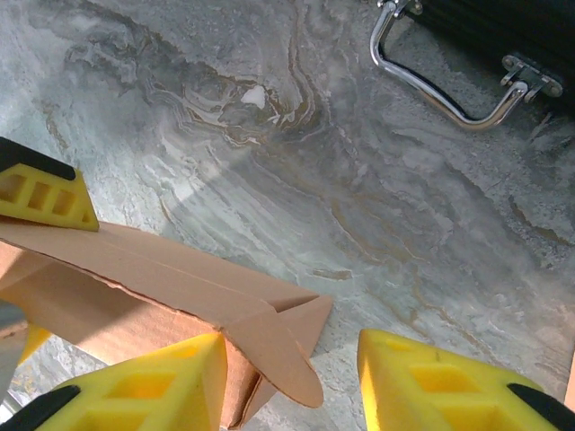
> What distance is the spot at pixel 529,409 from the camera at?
Looks like 2.2 inches.
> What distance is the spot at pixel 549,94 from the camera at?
Looks like 7.4 inches.
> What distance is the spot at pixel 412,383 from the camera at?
Looks like 2.5 inches.
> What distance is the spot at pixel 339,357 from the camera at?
Looks like 8.2 inches.
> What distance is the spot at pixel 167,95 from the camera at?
Looks like 11.8 inches.
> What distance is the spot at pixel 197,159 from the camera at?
Looks like 10.8 inches.
